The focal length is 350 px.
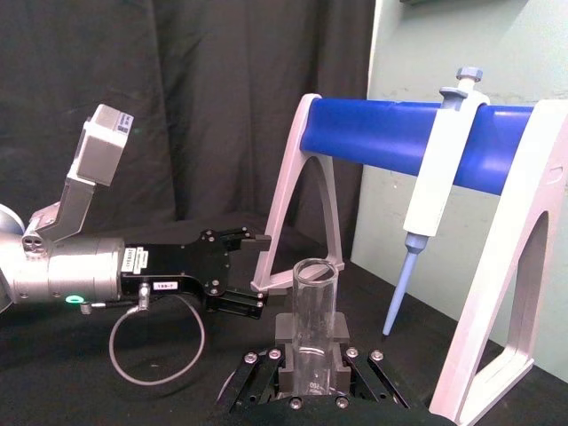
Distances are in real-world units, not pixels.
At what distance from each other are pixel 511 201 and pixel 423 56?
62.1cm

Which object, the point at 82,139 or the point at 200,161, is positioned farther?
the point at 200,161

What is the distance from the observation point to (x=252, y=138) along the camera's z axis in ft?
2.691

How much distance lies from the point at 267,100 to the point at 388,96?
0.300 meters

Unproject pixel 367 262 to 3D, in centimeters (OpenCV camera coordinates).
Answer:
(25.1, 14.3, 103.4)

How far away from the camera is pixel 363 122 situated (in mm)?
387

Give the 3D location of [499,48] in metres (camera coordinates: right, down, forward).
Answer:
(0.392, -0.301, 0.629)

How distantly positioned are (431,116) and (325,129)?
14.3 centimetres

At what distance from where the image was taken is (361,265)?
1.059 meters

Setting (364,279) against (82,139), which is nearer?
(82,139)

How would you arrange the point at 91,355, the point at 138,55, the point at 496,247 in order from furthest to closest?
the point at 138,55
the point at 91,355
the point at 496,247

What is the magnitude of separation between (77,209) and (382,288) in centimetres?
43.6

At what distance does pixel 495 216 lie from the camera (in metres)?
0.261

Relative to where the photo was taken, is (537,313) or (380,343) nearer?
(537,313)

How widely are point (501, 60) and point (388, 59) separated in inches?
10.60

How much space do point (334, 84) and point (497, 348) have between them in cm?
66.2

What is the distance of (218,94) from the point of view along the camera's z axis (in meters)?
0.752

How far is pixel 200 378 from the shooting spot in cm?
35.7

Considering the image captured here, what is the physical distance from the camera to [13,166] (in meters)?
0.612

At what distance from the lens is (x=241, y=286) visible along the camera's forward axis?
1.766ft

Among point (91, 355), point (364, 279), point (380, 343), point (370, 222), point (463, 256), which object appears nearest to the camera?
point (91, 355)

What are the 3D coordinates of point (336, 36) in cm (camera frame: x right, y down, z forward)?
(12.6, -41.5, 81.3)

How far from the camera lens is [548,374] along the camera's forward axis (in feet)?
1.235
